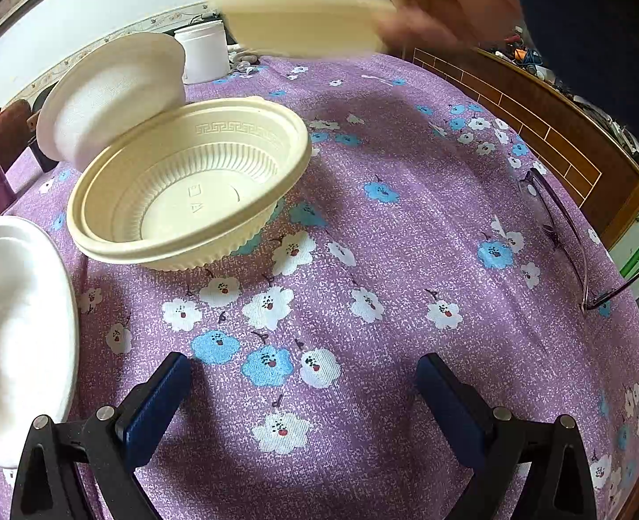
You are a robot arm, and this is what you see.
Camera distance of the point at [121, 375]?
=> Close to 3.9 inches.
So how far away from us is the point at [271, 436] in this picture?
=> Approximately 3.6 inches.
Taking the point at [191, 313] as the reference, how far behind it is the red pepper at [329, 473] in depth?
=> No red pepper in view, so I can't say.
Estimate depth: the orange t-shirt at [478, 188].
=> I'd need a view that shows the orange t-shirt, and this one doesn't.
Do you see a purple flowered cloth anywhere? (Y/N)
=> Y
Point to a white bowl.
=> [113, 99]
